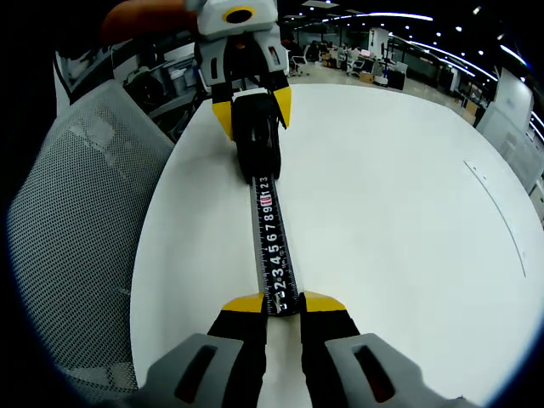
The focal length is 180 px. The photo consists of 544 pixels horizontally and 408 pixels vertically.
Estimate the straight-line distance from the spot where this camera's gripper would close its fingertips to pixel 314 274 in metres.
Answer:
0.029

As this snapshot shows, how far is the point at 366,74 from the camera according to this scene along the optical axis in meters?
2.725

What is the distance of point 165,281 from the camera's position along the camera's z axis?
5.35 inches

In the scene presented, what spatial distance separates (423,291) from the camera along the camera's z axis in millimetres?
111

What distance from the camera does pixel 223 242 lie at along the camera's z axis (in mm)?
160

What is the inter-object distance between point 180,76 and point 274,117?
40.74 inches

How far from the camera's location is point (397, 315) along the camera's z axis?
10.5cm

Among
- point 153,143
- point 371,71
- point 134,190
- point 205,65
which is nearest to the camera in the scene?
point 205,65

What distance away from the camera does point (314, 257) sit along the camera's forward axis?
0.146 metres

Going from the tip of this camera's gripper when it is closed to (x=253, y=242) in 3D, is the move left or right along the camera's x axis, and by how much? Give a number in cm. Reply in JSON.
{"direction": "left", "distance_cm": 2.6}

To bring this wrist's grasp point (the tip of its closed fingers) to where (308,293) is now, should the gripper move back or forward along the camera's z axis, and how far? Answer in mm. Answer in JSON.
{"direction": "back", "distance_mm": 22}

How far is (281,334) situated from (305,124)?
0.301 m

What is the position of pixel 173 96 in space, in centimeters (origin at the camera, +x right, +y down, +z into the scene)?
(-67.5, -72.7, 84.9)

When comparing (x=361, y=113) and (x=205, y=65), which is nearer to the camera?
(x=205, y=65)

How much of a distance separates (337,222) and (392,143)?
0.204m

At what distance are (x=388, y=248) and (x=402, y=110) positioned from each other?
459 mm

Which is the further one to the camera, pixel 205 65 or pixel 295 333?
pixel 205 65

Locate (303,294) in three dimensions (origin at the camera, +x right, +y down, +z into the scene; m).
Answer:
(0.016, 0.054, 0.104)

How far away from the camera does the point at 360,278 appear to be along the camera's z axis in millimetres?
130

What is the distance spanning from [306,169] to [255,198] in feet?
0.254

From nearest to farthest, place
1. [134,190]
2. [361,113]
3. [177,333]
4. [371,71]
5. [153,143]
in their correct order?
[177,333] < [134,190] < [153,143] < [361,113] < [371,71]

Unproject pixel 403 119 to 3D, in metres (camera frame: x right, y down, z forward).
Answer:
(0.303, -0.218, 0.320)

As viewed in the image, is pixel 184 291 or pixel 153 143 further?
pixel 153 143

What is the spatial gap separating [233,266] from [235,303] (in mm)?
60

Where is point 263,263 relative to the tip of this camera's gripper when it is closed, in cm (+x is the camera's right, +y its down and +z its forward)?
(-1.6, -2.1, 0.5)

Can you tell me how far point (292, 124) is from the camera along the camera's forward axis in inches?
11.33

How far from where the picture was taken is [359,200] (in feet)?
0.588
